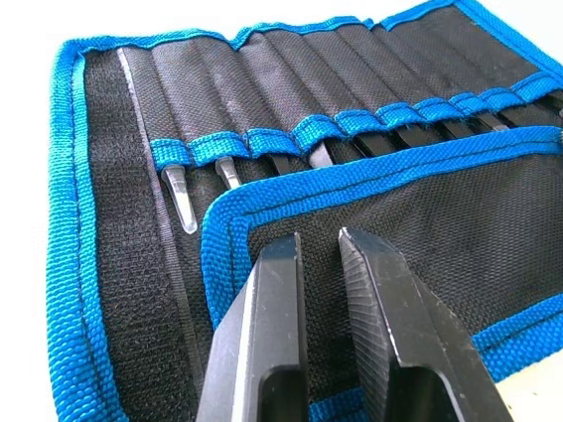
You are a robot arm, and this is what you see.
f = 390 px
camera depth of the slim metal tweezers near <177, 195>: 10.7 cm
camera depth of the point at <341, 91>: 14.4 cm
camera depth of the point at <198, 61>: 14.4 cm
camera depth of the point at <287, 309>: 6.6 cm
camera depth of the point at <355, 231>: 9.6 cm
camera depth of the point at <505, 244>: 10.9 cm
